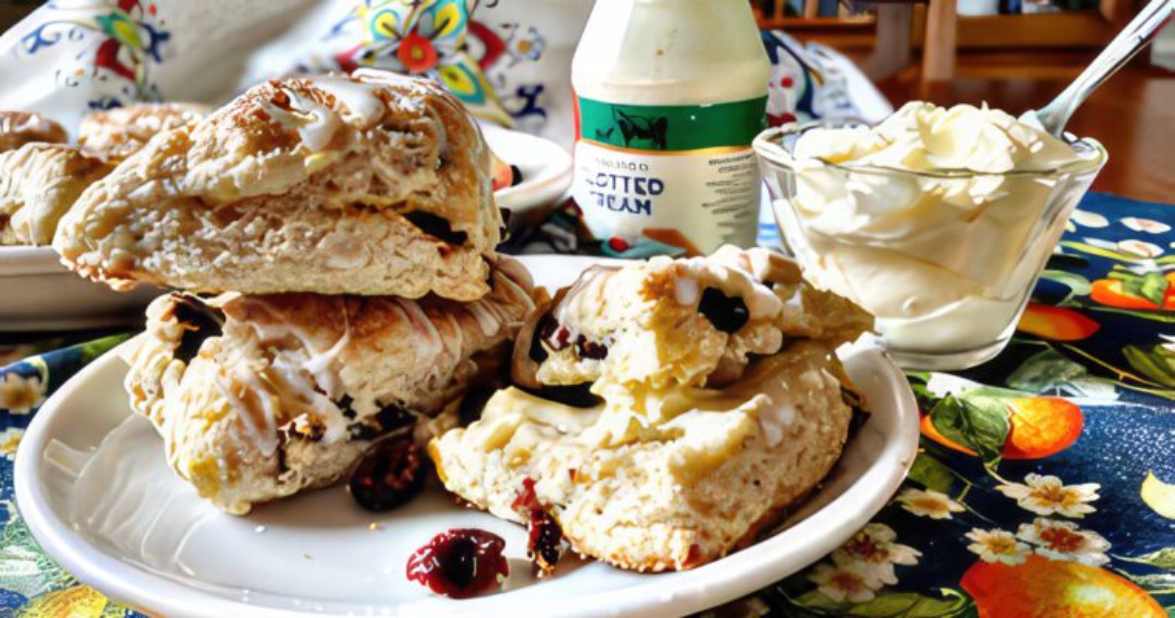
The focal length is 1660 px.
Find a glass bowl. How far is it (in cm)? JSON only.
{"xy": [925, 243], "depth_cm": 47.3}
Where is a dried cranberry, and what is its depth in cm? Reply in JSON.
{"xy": [459, 563], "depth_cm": 35.9}
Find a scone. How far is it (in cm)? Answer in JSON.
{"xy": [302, 196], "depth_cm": 38.8}
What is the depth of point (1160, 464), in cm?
42.1
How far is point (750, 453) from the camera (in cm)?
36.7
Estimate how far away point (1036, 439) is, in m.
0.437
